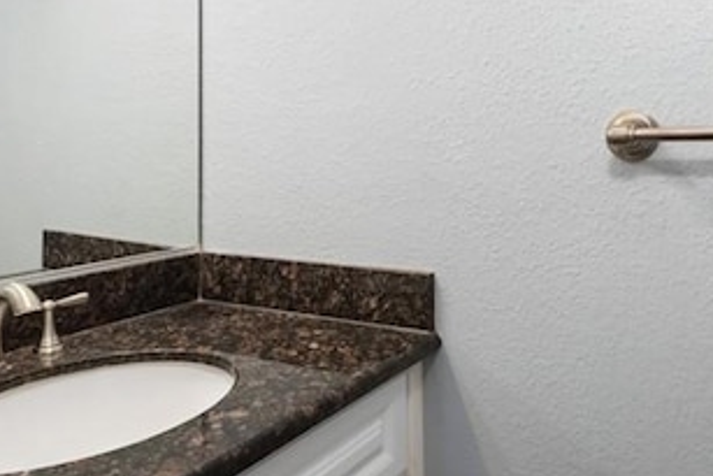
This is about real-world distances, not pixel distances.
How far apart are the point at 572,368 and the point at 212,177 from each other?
738mm

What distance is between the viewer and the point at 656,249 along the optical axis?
0.90 metres

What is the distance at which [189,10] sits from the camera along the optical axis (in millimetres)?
1249

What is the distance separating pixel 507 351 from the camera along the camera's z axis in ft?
3.39

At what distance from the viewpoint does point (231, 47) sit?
1.23 m

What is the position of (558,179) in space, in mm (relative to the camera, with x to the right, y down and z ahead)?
(298, -88, 953)

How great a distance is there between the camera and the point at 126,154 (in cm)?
125

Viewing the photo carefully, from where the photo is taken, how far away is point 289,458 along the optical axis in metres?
0.81

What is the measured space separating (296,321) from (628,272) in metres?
0.56

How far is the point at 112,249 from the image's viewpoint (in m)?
1.23

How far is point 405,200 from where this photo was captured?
3.55ft

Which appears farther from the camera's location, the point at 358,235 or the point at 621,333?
the point at 358,235

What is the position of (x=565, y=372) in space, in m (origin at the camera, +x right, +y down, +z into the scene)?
(0.31, 0.19, 0.99)

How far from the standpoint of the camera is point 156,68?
1.25 m

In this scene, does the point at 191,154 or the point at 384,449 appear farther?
the point at 191,154

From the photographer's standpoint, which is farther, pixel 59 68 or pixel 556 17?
pixel 59 68

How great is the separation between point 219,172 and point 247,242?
146mm

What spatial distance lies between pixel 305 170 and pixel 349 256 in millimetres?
171

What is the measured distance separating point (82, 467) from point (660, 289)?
734 millimetres

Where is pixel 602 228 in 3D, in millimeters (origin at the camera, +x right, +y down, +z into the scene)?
(354, -16, 934)

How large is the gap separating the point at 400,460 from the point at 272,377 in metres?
0.28
